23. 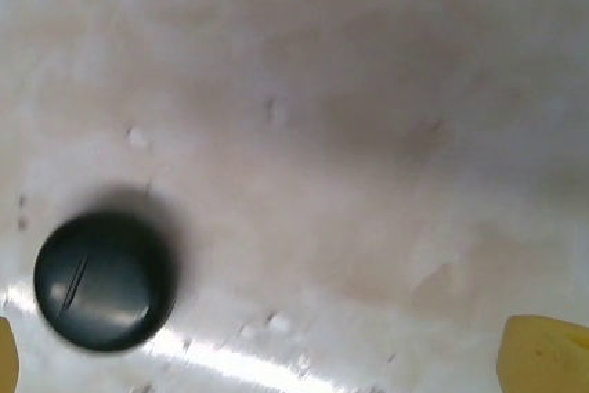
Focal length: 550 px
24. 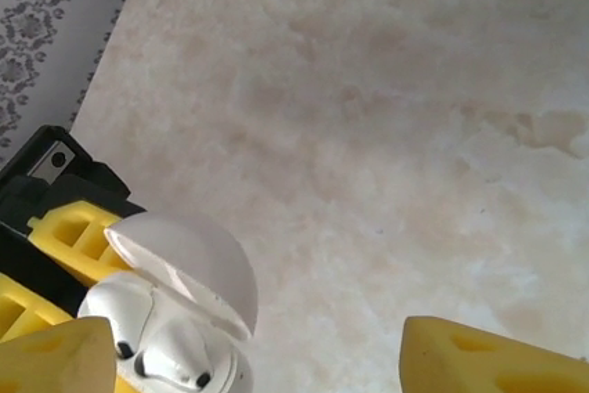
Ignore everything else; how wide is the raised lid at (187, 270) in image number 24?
About 18 mm across.
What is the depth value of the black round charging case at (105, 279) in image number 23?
About 180 mm from the camera.
